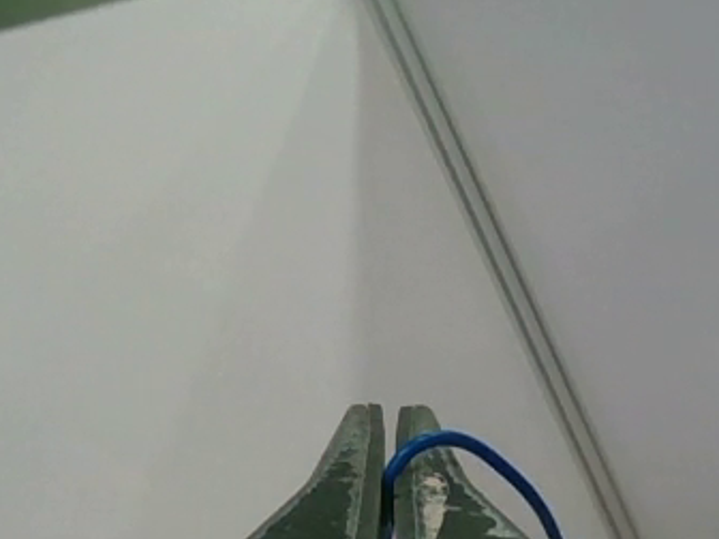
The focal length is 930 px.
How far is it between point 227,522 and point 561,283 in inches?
18.98

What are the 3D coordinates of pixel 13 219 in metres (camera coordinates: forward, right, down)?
(0.764, -0.279, -0.040)

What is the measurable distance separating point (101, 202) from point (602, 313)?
566 mm

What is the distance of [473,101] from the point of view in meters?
1.058

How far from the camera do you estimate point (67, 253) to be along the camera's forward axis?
78.7cm

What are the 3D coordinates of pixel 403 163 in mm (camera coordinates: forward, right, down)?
(1053, 51, -119)

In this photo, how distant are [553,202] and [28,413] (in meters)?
0.597

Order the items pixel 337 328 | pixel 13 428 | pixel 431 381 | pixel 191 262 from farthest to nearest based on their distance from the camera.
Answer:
pixel 431 381
pixel 337 328
pixel 191 262
pixel 13 428

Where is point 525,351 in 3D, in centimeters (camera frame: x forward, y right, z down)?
(111.4, 20.2, 10.1)

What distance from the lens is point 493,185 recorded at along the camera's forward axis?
1.084m

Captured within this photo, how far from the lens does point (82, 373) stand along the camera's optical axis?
771mm

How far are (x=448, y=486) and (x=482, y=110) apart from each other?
3.213 ft

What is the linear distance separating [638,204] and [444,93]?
26.4 centimetres

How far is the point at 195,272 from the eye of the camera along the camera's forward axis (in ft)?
2.822

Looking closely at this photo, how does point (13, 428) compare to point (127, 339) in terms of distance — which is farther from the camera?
point (127, 339)

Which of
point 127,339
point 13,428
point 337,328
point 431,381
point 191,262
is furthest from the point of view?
point 431,381

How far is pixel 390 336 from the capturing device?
3.235 feet

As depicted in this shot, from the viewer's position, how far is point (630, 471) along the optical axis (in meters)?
1.110

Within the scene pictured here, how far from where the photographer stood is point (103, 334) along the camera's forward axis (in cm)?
79.1

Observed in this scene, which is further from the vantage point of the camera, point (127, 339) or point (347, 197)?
point (347, 197)

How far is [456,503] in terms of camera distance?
0.099 metres

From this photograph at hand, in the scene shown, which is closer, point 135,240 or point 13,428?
point 13,428

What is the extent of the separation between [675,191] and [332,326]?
0.376m
